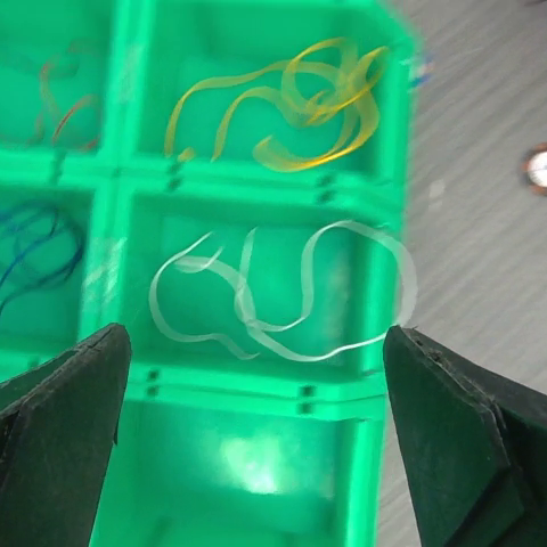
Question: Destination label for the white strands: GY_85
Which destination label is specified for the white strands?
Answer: The destination label specified for the white strands is GY_85.

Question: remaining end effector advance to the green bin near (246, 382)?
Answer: roughly 5.3 cm

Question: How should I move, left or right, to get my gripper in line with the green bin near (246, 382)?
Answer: left

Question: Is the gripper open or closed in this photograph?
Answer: The gripper is open, with its two fingers held apart.

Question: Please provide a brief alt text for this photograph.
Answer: Gripper above a compartmented organiser

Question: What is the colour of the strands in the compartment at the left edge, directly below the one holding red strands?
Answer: The strands in that compartment are blue.

